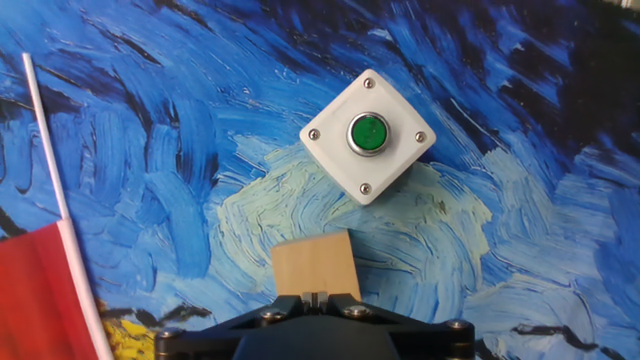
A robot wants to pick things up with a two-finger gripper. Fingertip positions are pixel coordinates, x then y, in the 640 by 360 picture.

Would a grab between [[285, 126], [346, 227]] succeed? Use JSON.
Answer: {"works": false, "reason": "slips"}

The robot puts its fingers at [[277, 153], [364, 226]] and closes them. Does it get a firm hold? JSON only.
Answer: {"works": false, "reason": "slips"}

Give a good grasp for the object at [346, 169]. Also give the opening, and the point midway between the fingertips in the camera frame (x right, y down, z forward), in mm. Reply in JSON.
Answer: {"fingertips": [[320, 182], [409, 98]], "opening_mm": 90, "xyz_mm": [30, -26, 329]}

